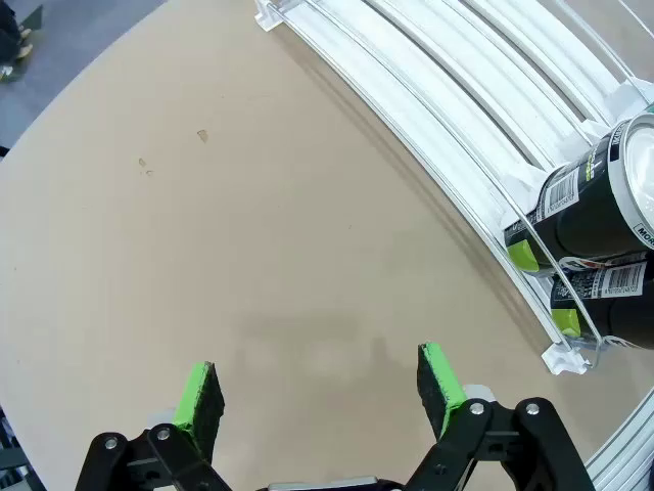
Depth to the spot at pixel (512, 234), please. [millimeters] 212
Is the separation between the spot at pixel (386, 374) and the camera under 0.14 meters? no
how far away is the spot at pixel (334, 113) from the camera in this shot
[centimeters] 26.7
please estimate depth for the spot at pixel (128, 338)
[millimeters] 262
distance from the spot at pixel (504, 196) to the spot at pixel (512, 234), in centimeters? 2.9
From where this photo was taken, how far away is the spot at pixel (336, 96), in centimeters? 26.9
